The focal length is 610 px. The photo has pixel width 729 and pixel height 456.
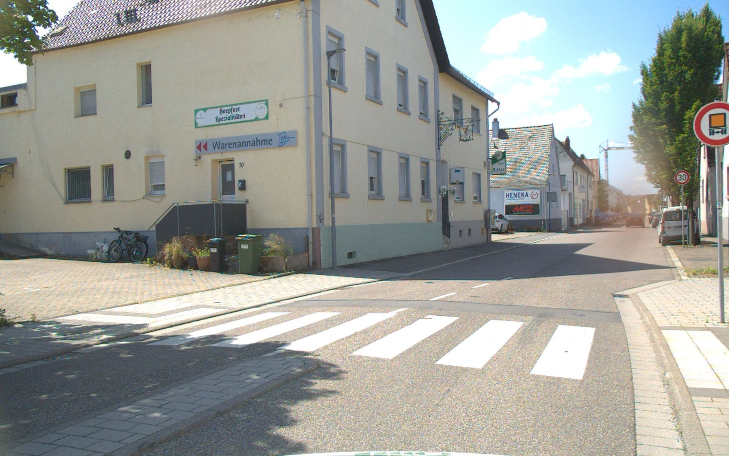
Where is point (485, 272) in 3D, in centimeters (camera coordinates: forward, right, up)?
(1729, 325, -129)

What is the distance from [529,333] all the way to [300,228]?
1153cm

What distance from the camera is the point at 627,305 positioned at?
1059 centimetres

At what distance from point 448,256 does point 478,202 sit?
35.1ft

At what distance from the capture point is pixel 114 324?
9.83m

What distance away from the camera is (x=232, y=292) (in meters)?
13.8

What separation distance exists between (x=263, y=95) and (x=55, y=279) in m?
7.88

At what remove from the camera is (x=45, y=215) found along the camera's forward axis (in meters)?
23.9

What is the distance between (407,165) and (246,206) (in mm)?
8030

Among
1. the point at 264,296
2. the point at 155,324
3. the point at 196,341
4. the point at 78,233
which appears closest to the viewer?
the point at 196,341

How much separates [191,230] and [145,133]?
15.9 ft

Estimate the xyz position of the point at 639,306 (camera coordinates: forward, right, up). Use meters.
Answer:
(10.53, 4.62, -1.35)

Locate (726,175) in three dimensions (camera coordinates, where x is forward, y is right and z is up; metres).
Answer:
(30.88, 17.92, 2.33)

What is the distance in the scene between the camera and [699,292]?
39.0 ft

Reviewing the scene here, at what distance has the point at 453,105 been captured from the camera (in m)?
30.8

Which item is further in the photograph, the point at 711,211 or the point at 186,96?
the point at 711,211

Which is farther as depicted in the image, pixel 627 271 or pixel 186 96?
pixel 186 96

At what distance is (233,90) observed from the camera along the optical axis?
65.1 ft

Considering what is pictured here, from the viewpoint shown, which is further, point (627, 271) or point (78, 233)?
point (78, 233)

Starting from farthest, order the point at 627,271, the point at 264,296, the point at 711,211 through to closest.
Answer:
the point at 711,211 → the point at 627,271 → the point at 264,296

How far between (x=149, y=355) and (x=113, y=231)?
16.5 meters

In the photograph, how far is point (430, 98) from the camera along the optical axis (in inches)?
1081

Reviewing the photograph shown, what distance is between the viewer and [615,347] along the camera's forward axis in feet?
23.6
